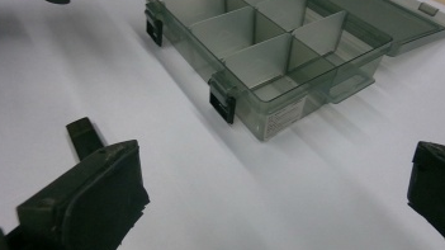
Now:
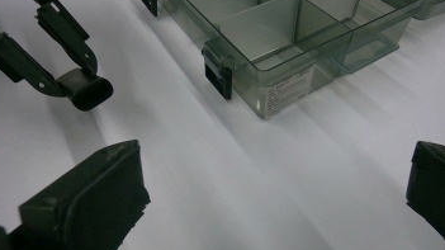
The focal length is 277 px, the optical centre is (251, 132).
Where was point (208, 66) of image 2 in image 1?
[214, 95]
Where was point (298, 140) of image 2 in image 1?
[293, 159]
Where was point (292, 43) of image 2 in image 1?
[284, 74]
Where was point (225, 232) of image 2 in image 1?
[233, 241]
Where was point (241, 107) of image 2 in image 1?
[242, 130]
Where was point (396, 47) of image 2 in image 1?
[372, 80]
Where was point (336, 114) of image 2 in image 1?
[324, 137]
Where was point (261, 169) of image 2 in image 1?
[262, 185]
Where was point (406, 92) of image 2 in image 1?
[382, 117]
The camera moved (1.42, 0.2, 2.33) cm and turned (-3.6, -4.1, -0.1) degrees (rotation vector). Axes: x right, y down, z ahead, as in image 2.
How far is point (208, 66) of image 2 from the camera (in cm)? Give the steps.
Match in image 1: (214, 95)
Lens distortion: small
Without the rotation = (214, 95) rotated by (3.6, 4.1, 0.1) degrees = (234, 77)
Shift in x = 234 - 208 = 26 px
Pixels from centre = 234 - 251 = -17 px
Depth = (focal length × move right - pixels from centre × move ahead) / shift = (277 × 1.42 - (-17) × 2.33) / 26 = (393.34 - (-39.61)) / 26 = 432.95 / 26 = 16.7 cm
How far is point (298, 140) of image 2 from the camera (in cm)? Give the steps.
Match in image 1: (293, 159)
Lens distortion: small
Without the rotation = (293, 159) rotated by (3.6, 4.1, 0.1) degrees = (313, 142)
Shift in x = 313 - 298 = 15 px
Pixels from centre = 313 - 251 = 62 px
Depth = (focal length × move right - pixels from centre × move ahead) / shift = (277 × 1.42 - 62 × 2.33) / 15 = (393.34 - 144.46) / 15 = 248.88 / 15 = 16.6 cm
